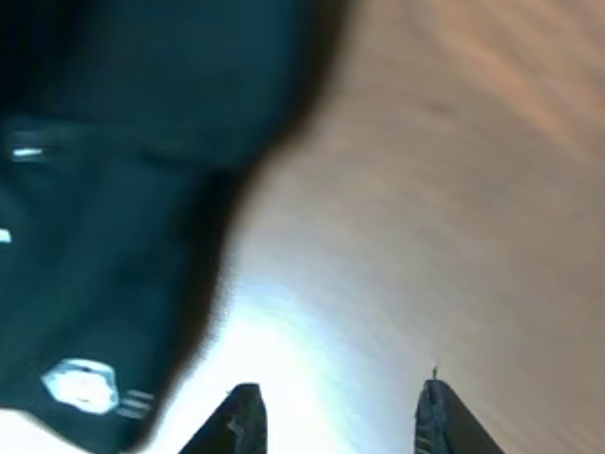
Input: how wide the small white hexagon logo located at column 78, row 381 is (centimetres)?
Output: That'd be about 1.8 centimetres.
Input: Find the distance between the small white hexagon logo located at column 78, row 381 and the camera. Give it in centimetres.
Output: I'd estimate 23.1 centimetres.
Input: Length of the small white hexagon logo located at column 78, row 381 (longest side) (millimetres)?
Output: 27 millimetres or so.
